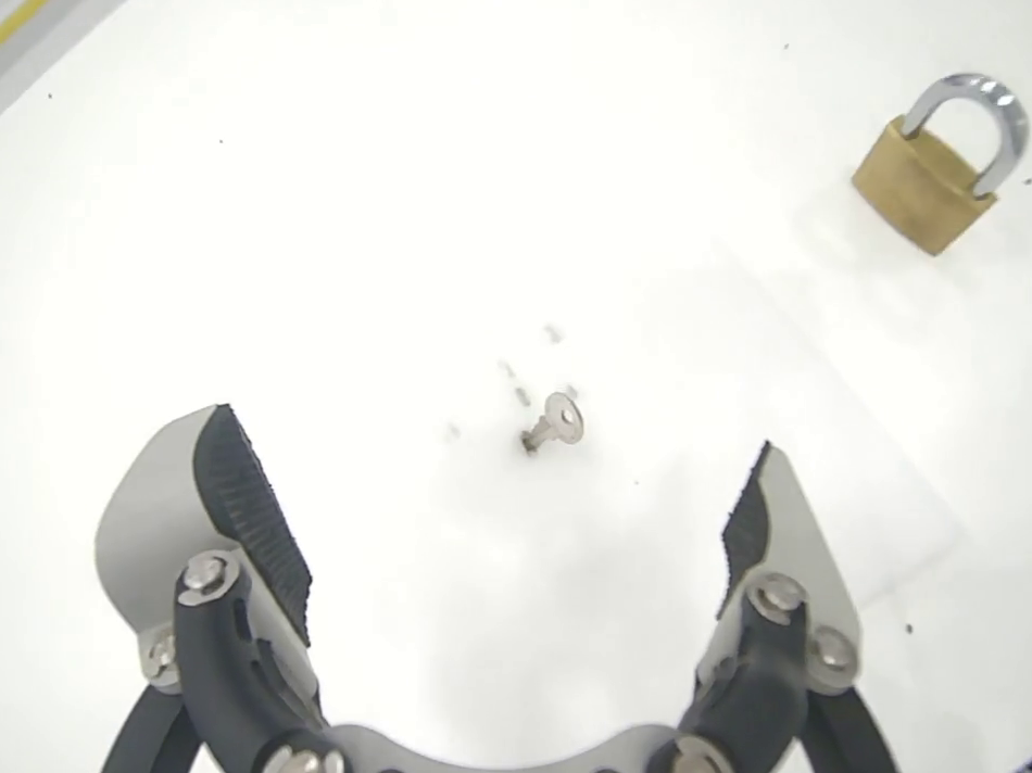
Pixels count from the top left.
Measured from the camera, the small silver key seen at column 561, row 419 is 0.20m away.
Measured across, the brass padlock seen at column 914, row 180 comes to 0.04m.
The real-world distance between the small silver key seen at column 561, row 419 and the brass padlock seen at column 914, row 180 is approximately 0.15m.
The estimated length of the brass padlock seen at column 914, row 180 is 0.06m.
